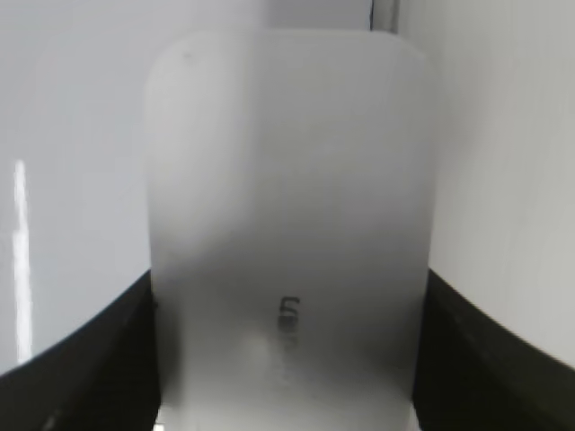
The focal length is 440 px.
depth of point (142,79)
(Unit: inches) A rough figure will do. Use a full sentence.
Looking through the camera, point (142,79) is about 9in away.
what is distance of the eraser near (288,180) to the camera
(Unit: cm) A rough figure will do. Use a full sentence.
The range from the camera to the eraser near (288,180) is 10cm.
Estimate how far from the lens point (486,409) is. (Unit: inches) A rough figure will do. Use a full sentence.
Looking through the camera, point (486,409) is about 3in away.
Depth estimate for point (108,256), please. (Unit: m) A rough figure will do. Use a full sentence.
The distance between the lens and point (108,256) is 0.26m.
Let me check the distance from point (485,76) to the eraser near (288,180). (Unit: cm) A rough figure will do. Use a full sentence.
The distance of point (485,76) from the eraser near (288,180) is about 18cm.
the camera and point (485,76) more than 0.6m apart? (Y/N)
N.
